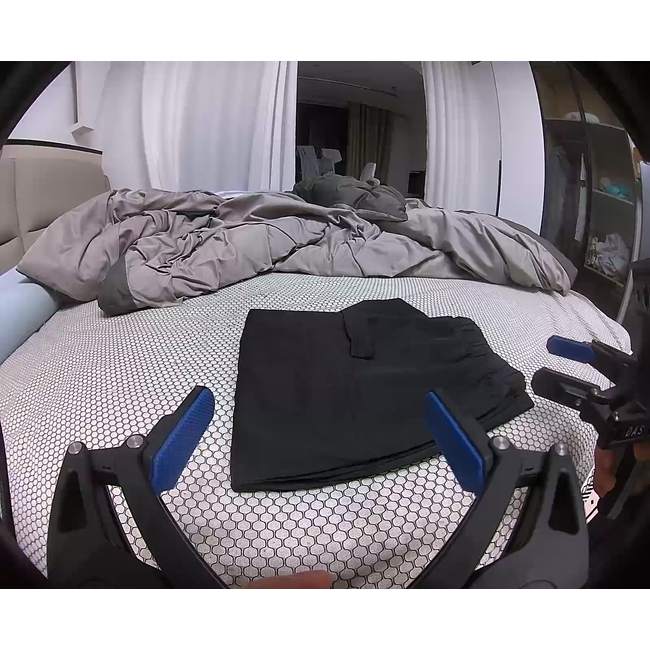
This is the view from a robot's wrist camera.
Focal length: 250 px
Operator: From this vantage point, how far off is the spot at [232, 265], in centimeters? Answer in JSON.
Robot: {"result_cm": 66.9}
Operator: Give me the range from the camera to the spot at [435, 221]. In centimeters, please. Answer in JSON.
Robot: {"result_cm": 69.4}
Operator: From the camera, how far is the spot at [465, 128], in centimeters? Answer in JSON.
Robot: {"result_cm": 157.4}
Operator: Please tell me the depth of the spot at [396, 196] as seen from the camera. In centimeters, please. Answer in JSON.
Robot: {"result_cm": 83.7}
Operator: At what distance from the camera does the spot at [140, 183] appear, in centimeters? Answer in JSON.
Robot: {"result_cm": 148.3}
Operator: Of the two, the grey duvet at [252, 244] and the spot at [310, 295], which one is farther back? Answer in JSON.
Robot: {"result": "grey duvet at [252, 244]"}
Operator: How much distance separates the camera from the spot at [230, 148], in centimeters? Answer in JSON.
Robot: {"result_cm": 155.4}
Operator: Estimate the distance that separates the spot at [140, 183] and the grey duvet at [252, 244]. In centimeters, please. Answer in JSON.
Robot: {"result_cm": 176.9}
